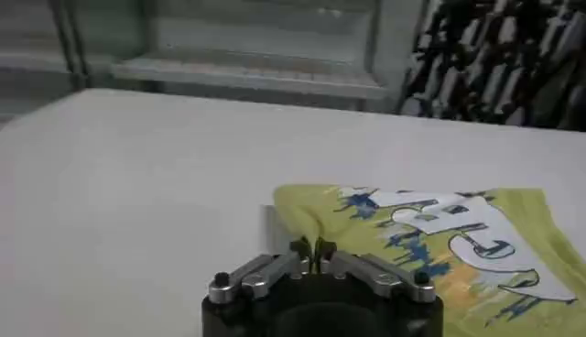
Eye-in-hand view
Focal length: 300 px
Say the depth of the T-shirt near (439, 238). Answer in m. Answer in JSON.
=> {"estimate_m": 0.279}
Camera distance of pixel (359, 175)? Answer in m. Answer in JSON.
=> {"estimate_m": 0.372}
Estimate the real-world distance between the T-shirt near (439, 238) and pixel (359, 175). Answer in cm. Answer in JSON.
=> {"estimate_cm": 12.2}
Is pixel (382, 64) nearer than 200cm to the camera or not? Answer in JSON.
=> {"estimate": true}
